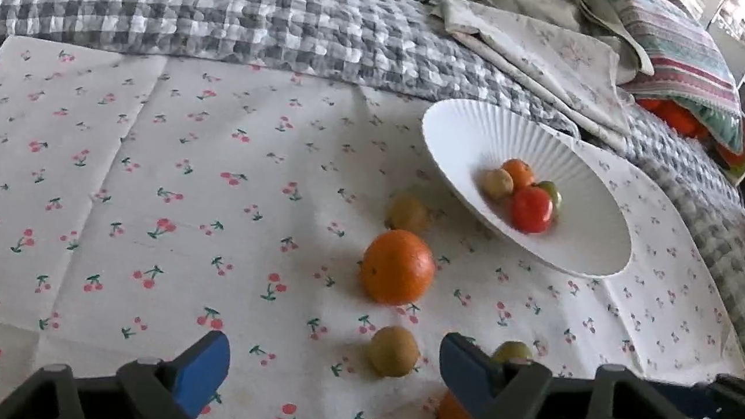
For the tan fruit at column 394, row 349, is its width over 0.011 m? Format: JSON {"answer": true}
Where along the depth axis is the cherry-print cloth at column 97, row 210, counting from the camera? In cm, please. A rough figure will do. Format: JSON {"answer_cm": 24}
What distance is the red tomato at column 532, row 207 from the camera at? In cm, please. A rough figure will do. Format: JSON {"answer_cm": 32}
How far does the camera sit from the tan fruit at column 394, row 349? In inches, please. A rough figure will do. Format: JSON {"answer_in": 8}
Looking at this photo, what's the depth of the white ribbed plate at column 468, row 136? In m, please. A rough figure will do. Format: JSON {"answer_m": 0.37}
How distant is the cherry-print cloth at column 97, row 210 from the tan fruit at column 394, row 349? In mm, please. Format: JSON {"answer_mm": 193}
